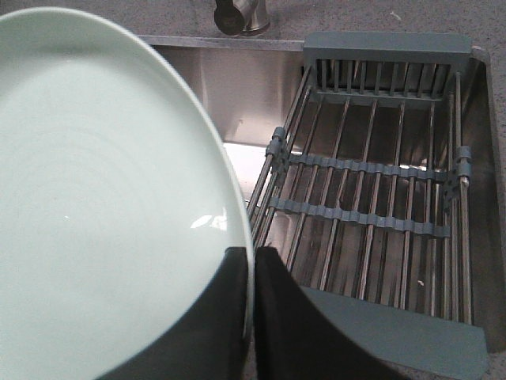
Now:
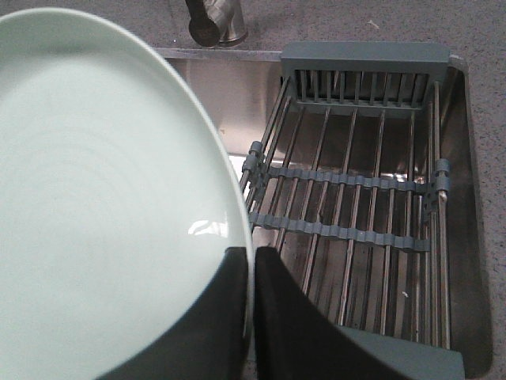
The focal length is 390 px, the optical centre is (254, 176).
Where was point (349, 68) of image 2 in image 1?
[371, 58]
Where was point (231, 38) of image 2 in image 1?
[254, 27]
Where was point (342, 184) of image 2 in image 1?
[362, 171]
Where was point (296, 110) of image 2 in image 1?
[316, 100]
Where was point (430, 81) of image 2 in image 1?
[451, 72]
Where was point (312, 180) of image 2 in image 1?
[332, 167]
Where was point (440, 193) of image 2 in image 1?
[462, 179]
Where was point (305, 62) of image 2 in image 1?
[327, 52]
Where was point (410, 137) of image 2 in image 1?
[430, 127]
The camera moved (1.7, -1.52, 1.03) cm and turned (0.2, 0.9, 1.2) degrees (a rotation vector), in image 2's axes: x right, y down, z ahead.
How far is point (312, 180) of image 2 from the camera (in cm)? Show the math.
Match in image 1: (332, 167)
Lens distortion: small
With the camera's turn undone = (332, 167) rotated by (-0.2, -0.9, -1.2) degrees = (325, 167)
Shift in x = 325 - 312 = 13 px
Pixels from centre = 325 - 254 = 71 px
Depth = (focal length * move right - pixels from centre * move ahead) / shift = (390 * 1.7 - 71 * 1.03) / 13 = (663 - 73.13) / 13 = 589.87 / 13 = 45.4 cm
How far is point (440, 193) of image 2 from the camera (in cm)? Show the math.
Match in image 1: (462, 179)
Lens distortion: small
With the camera's turn undone = (462, 179) rotated by (-0.2, -0.9, -1.2) degrees = (454, 176)
Shift in y = 176 - 193 = -17 px
Pixels from centre = 176 - 176 = 0 px
Depth = (focal length * move down - pixels from centre * move ahead) / shift = (390 * (-1.52) - 0 * 1.03) / (-17) = (-592.8 - 0) / (-17) = -592.8 / (-17) = 34.9 cm
